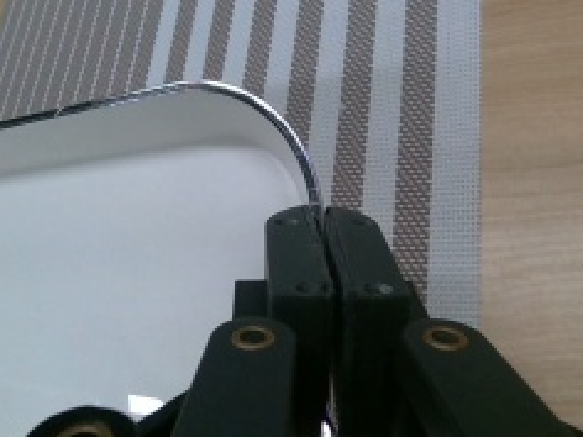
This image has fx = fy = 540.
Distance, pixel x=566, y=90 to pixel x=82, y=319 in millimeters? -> Approx. 160 millimetres
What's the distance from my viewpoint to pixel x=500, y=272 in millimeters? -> Approx. 153 millimetres
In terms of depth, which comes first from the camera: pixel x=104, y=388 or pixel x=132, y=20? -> Pixel x=104, y=388
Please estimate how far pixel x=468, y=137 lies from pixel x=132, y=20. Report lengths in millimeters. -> Approx. 189 millimetres
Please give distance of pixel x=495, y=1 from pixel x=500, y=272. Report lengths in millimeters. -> Approx. 92 millimetres
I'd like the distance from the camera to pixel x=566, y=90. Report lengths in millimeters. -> Approx. 160 millimetres
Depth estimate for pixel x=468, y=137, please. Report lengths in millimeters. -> Approx. 169 millimetres
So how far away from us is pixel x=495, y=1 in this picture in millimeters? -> Approx. 180 millimetres
